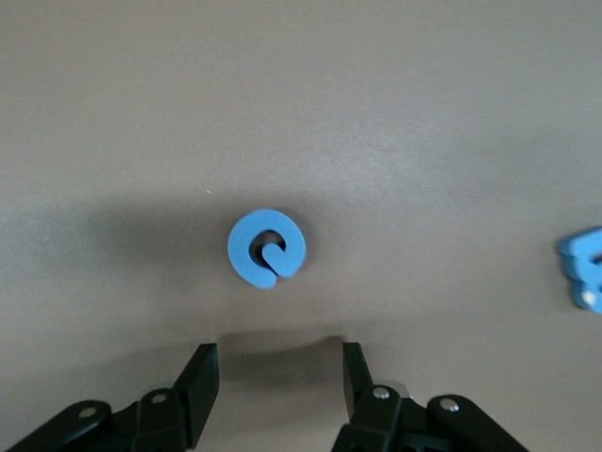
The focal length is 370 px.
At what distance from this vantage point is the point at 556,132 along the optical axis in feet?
0.54

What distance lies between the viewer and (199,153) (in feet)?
0.51

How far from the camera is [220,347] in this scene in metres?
0.16

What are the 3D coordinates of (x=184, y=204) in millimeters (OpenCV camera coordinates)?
(-51, -10, 157)

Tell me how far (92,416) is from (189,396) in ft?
0.09

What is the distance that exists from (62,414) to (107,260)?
6.7 centimetres

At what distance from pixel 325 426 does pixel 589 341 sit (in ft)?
0.42

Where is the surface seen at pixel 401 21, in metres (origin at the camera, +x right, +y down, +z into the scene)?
(0.043, -0.090, 0.158)

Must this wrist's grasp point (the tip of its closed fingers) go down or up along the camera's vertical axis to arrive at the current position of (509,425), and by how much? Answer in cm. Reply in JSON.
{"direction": "down", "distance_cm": 3.2}

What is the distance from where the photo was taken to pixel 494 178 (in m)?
0.16

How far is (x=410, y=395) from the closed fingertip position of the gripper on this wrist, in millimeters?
62

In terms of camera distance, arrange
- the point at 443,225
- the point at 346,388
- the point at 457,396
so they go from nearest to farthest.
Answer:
the point at 457,396
the point at 346,388
the point at 443,225

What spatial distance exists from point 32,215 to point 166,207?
5.7 centimetres

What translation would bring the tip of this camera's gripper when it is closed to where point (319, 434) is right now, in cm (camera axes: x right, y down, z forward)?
(1.8, 3.4, 0.0)

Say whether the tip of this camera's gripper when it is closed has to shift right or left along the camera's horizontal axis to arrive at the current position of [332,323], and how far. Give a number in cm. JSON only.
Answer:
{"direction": "right", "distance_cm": 2.4}

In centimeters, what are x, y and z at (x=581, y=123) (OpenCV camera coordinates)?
(12.7, -4.7, 16.4)

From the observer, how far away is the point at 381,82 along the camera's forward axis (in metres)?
0.16

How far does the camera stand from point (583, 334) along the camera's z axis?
0.552 ft

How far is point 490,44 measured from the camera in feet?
0.53

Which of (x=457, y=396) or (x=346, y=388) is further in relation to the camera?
(x=346, y=388)

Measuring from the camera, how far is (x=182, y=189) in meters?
0.16

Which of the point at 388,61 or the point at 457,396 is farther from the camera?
the point at 388,61

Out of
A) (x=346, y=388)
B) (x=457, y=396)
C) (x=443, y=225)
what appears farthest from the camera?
(x=443, y=225)

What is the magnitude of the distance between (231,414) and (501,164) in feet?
0.54

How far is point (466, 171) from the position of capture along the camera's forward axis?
0.532 feet

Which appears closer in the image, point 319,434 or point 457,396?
point 457,396

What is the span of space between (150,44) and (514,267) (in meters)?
0.19
